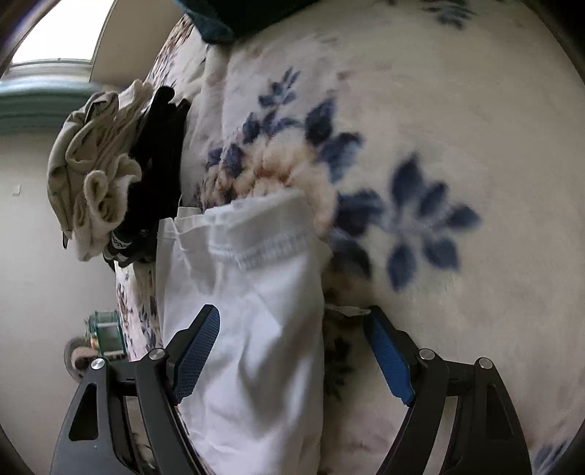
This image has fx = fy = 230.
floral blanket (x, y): (456,128)
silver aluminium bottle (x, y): silver aluminium bottle not visible
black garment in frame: yes
